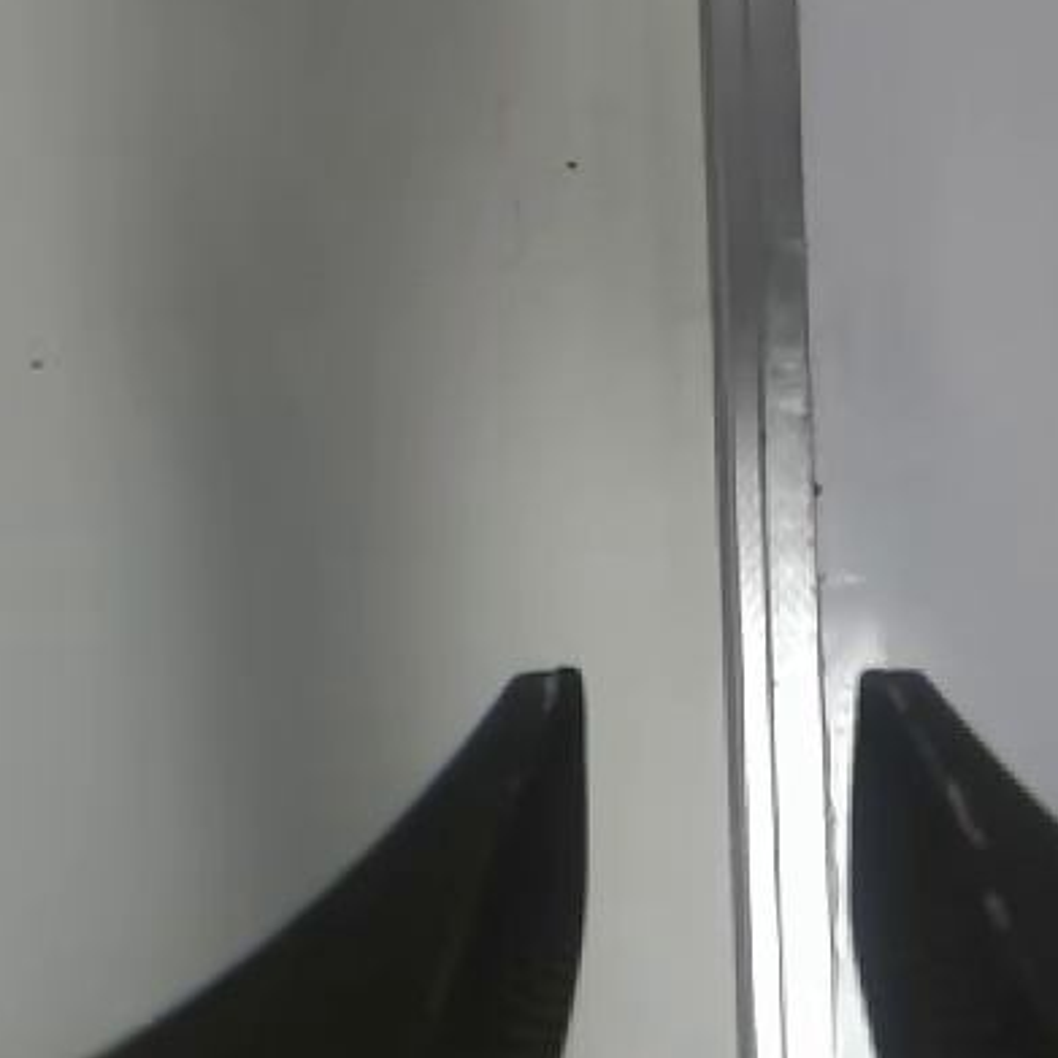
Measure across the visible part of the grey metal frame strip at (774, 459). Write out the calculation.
Physical size ~ 1.8 cm
Edge pixels: (721, 461), (810, 458)
Size in pixels = sqrt((810 - 721)**2 + (461 - 458)**2) = 89 px
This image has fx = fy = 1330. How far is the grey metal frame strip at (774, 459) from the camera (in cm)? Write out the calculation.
Depth = focal length * physical size / size in pixels = 1330 * 1.8 / 89 = 26.9 cm
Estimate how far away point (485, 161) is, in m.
0.270
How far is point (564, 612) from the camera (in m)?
0.275
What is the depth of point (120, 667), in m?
0.272
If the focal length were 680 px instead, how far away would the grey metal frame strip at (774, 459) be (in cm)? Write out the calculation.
Depth = focal length * physical size / size in pixels = 680 * 1.8 / 89 = 13.8 cm
